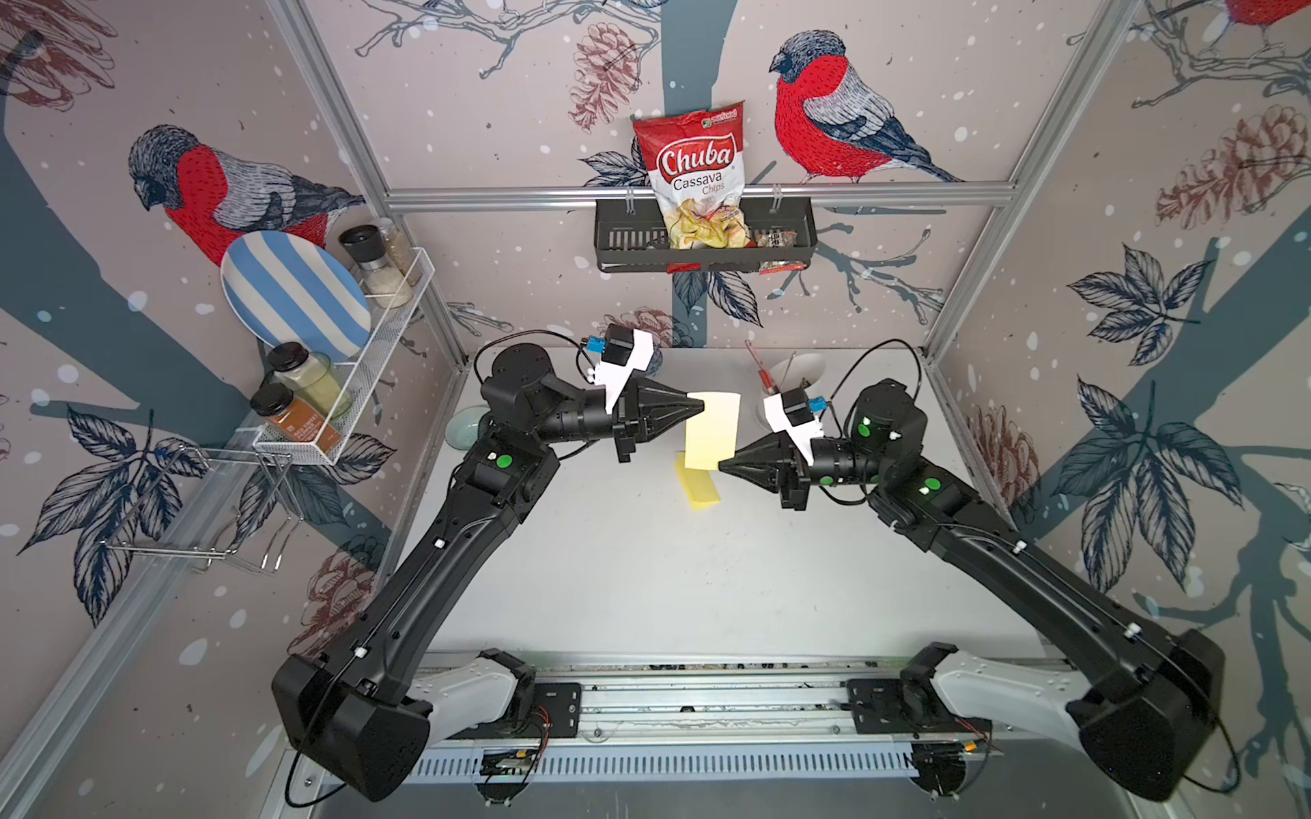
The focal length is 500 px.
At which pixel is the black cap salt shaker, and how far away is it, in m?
(389, 291), 0.847 m
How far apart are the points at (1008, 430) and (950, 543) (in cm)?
65.5
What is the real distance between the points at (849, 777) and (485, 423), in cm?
70.6
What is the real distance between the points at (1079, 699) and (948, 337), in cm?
90.2
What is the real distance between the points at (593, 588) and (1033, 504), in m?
0.846
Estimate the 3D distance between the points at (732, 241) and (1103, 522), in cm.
76.1
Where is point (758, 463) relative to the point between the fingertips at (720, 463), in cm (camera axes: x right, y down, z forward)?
4.2, -0.5, -3.0
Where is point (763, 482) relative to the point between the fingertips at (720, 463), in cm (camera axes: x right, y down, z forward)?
5.4, 2.3, -0.4
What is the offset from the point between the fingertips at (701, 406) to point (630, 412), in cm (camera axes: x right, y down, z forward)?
-7.7, 0.5, -4.8
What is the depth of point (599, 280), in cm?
114.1
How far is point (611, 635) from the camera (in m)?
0.846
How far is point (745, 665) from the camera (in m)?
0.813
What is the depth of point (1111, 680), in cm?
41.6
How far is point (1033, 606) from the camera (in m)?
0.456
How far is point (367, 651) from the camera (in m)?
0.397
